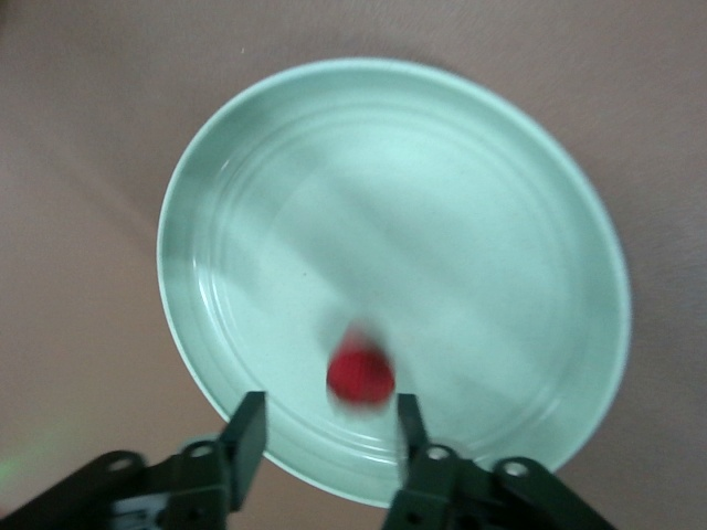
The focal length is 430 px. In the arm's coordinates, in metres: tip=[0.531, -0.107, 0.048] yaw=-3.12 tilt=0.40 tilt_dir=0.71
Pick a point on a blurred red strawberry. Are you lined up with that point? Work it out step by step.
Blurred red strawberry: at (361, 374)
Going straight down, the gripper lands at: (357, 383)
Offset right in the picture ≈ 0.001 m
Offset up in the picture ≈ 0.002 m
Picture right, in the arm's axes = (cos(yaw), sin(yaw)) = (cos(-3.12), sin(-3.12)) = (-1.000, -0.022)
Picture up, in the arm's axes = (-sin(yaw), cos(yaw)) = (0.022, -1.000)
Move = offset right · picture right + offset up · picture up = 0.001 · (-1.000, -0.022) + 0.002 · (0.022, -1.000) = (-0.001, -0.002) m
New position = tip + move = (0.531, -0.107) + (-0.001, -0.002) = (0.530, -0.109) m
Distance to move = √((-0.001)² + (-0.002)²) = 0.002 m
Lined up (within 0.02 m)? 0.002 < 0.02, so yes
